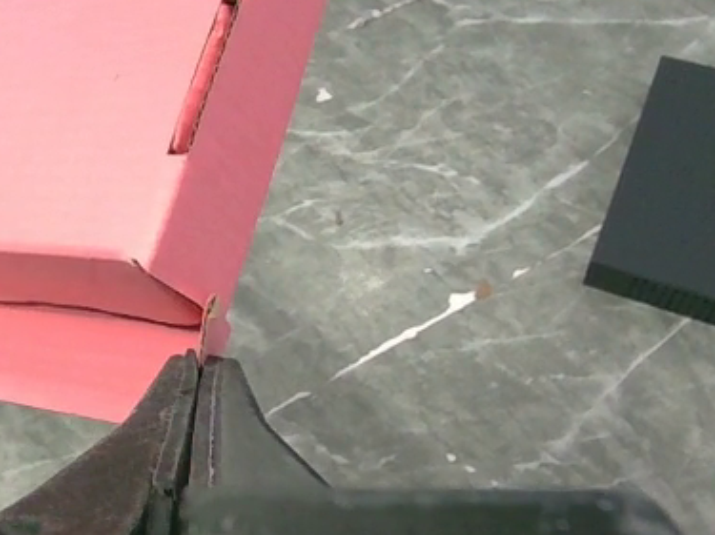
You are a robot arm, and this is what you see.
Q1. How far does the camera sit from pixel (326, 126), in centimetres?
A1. 54.9 cm, roughly.

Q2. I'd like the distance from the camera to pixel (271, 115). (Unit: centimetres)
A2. Close to 16.3 cm.

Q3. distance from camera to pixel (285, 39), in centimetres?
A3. Somewhere near 16.6 cm.

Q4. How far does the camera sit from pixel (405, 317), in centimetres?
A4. The camera is 47.3 cm from pixel (405, 317).

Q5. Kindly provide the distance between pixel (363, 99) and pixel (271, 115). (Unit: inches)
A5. About 16.0 in, straight-line.

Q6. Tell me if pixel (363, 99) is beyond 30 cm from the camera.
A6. yes

